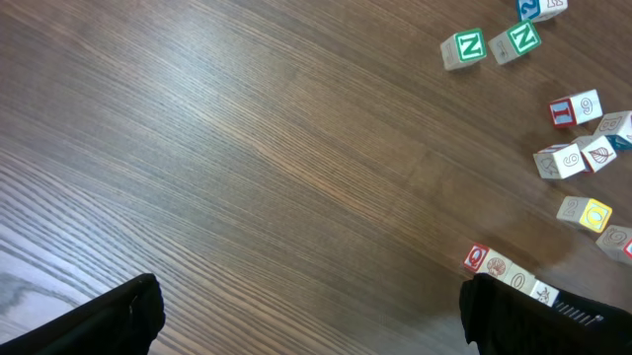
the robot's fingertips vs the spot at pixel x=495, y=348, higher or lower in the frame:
higher
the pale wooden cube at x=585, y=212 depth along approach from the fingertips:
21.7 centimeters
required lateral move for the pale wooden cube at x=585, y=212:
right
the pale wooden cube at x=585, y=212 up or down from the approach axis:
down
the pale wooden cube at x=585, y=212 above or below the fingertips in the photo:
above
